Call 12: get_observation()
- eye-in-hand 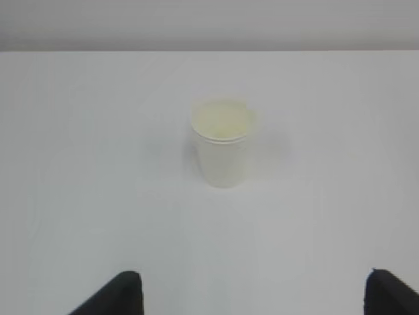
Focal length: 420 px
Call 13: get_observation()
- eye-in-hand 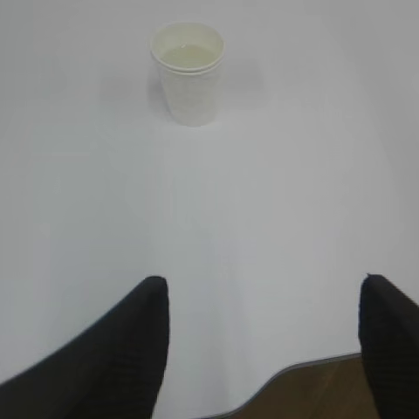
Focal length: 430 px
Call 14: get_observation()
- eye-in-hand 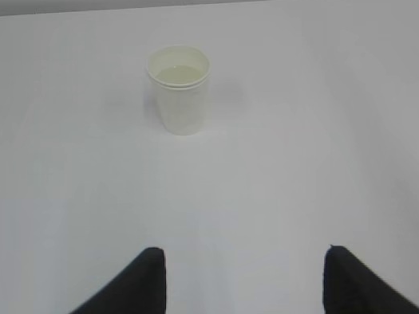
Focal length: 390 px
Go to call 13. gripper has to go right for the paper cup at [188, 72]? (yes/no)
no
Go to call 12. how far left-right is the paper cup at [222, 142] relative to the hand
28mm left.
